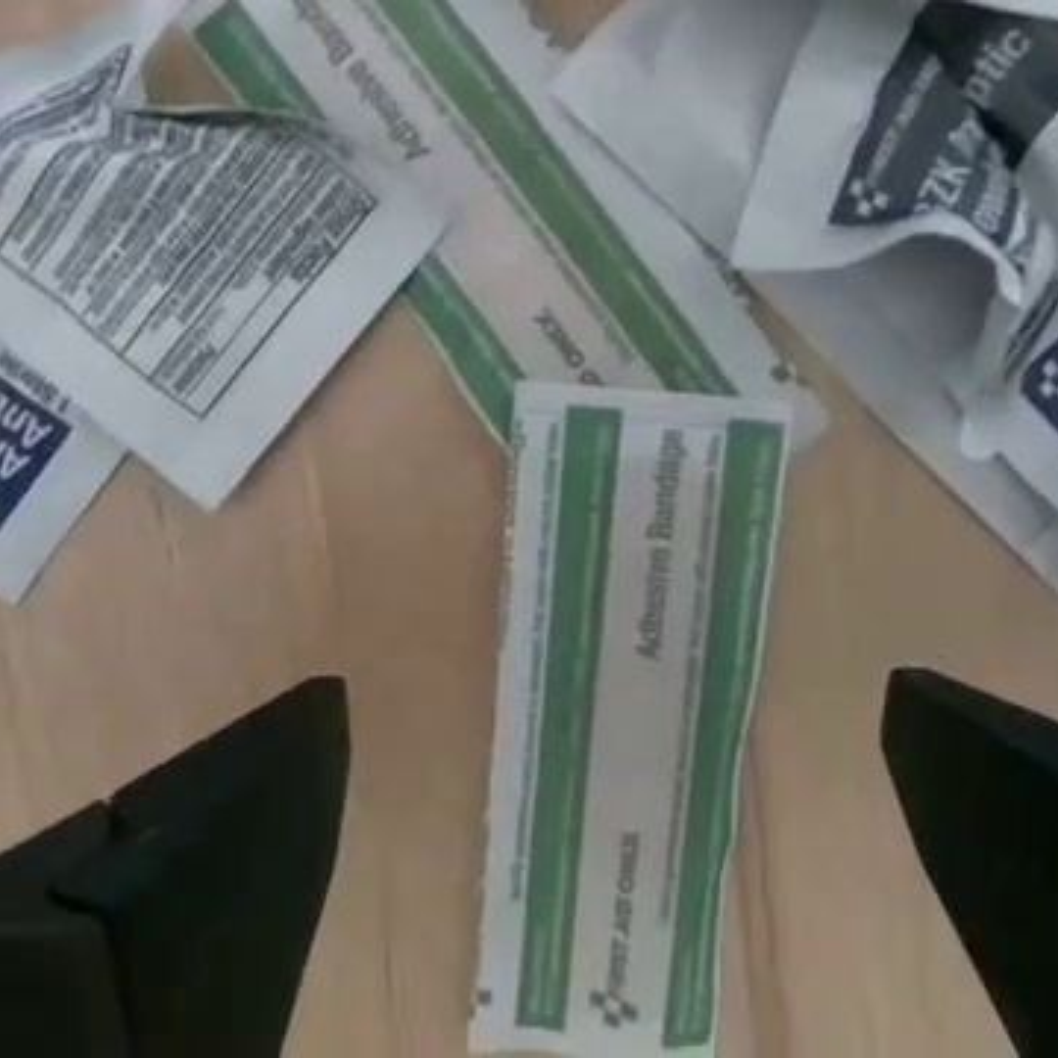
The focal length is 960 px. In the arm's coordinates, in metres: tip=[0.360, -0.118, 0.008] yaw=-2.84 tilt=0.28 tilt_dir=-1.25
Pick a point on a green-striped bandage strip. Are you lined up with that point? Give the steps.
Green-striped bandage strip: pixel (624, 721)
Going straight down, the gripper lands at: (604, 688)
Gap right in the image: about 0.002 m
Gap up in the image: about -0.004 m
Image right, in the arm's axes = (cos(yaw), sin(yaw)) = (cos(-2.84), sin(-2.84)) = (-0.955, -0.297)
Image up, in the arm's axes = (-sin(yaw), cos(yaw)) = (0.297, -0.955)
Move = gap right * image right + gap up * image up = 0.002 * (-0.955, -0.297) + (-0.004) * (0.297, -0.955) = (-0.003, 0.003) m
New position = tip + move = (0.360, -0.118) + (-0.003, 0.003) = (0.357, -0.115) m
Length of the move = sqrt((-0.003)^2 + 0.003^2) = 0.004 m
Lined up (within 0.02 m)? 0.004 < 0.02, so yes
